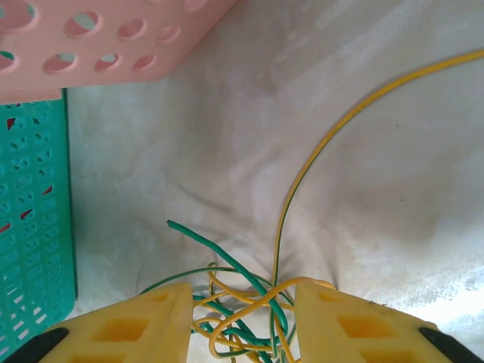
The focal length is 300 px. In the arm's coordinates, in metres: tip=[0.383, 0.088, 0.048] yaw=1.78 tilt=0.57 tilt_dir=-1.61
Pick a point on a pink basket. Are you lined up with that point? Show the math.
Pink basket: pixel (114, 45)
Spot straight below the gripper: (290, 245)
Error right in the image ~ -0.037 m
Error up in the image ~ 0.074 m
Image right, in the arm's axes = (cos(yaw), sin(yaw)) = (cos(1.78), sin(1.78)) = (-0.208, 0.978)
Image up, in the arm's axes = (-sin(yaw), cos(yaw)) = (-0.978, -0.208)
Move = error right * image right + error up * image up = -0.037 * (-0.208, 0.978) + 0.074 * (-0.978, -0.208) = (-0.065, -0.052) m
Goal = tip + move = (0.383, 0.088) + (-0.065, -0.052) = (0.318, 0.036) m
Distance to move = sqrt((-0.065)**2 + (-0.052)**2) = 0.083 m
Lined up (within 0.02 m)? 0.083 >= 0.02, so no
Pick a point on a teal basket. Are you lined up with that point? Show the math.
Teal basket: pixel (30, 228)
Spot straight below the gripper: (290, 245)
Error right in the image ~ -0.143 m
Error up in the image ~ -0.014 m, after correcting for the viewing angle (in raw pixels, the point is above the landing spot)
Image right, in the arm's axes = (cos(yaw), sin(yaw)) = (cos(1.78), sin(1.78)) = (-0.208, 0.978)
Image up, in the arm's axes = (-sin(yaw), cos(yaw)) = (-0.978, -0.208)
Move = error right * image right + error up * image up = -0.143 * (-0.208, 0.978) + (-0.014) * (-0.978, -0.208) = (0.043, -0.137) m
Goal = tip + move = (0.383, 0.088) + (0.043, -0.137) = (0.426, -0.049) m
Distance to move = sqrt(0.043**2 + (-0.137)**2) = 0.144 m
Lined up (within 0.02 m)? 0.144 >= 0.02, so no
